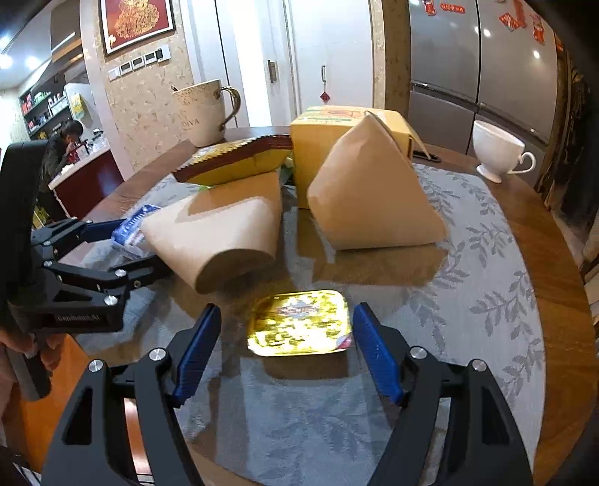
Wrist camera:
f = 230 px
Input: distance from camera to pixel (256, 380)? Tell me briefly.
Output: Approximately 10.1 cm.
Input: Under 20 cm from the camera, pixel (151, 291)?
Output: Yep
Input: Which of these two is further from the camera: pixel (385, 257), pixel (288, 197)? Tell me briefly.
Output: Looks like pixel (288, 197).
